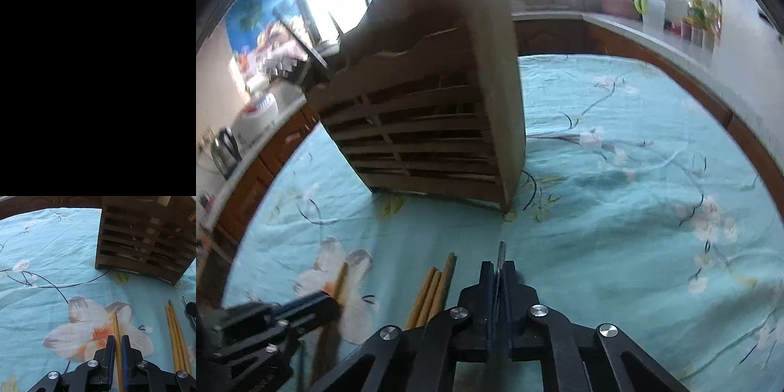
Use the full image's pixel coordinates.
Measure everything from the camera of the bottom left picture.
The camera is separated from the cloth-covered bench @ (x=18, y=298) by 145 millimeters.
Of the point at (x=138, y=223) and the point at (x=88, y=253), the one sitting further away is the point at (x=88, y=253).
In camera coordinates, the point at (x=142, y=222) has a depth of 128 millimeters.
The point at (x=162, y=360) has a depth from the camera of 114 millimeters.
Depth-wise, of the point at (x=182, y=364) and the point at (x=63, y=204), the nearer is the point at (x=182, y=364).
The distance separating the point at (x=138, y=223) and the cloth-covered bench @ (x=18, y=298) is roughly 172 millimeters.
The z-distance from the camera to the point at (x=69, y=307) is 146 millimeters.
